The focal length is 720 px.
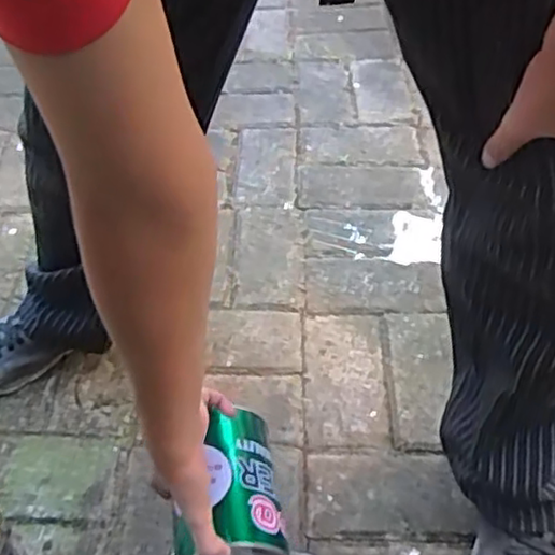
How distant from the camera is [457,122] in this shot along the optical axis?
0.544m

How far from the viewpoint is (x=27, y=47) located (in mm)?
252

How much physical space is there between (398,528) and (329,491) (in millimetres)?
86

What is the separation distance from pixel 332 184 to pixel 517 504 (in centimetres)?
63.3

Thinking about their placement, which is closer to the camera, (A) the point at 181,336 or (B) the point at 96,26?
(B) the point at 96,26

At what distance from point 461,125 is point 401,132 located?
0.788 m

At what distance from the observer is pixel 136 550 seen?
0.802 meters

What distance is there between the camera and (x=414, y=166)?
4.123 ft

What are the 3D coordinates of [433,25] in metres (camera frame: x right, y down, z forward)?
(0.110, -0.179, 0.516)

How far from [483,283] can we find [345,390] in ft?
1.137

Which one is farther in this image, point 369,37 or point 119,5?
point 369,37

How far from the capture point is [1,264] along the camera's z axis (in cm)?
111.5

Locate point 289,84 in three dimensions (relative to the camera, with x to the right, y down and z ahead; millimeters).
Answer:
(24, -380, 1414)

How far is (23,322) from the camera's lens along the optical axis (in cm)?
92.8

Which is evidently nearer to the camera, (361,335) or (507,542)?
(507,542)

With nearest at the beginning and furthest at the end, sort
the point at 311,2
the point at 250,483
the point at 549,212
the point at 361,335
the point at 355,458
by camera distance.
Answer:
1. the point at 549,212
2. the point at 250,483
3. the point at 355,458
4. the point at 361,335
5. the point at 311,2

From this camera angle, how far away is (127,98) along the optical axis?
0.938 feet

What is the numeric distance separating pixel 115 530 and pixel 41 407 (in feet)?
0.666

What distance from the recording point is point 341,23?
5.076 ft

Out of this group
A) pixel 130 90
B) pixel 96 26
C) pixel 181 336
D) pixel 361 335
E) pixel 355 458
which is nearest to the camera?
pixel 96 26

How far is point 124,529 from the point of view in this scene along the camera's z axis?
820 mm

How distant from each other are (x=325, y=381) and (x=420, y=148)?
0.518m

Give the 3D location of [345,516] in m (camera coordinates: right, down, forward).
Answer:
(0.076, 0.270, 0.843)
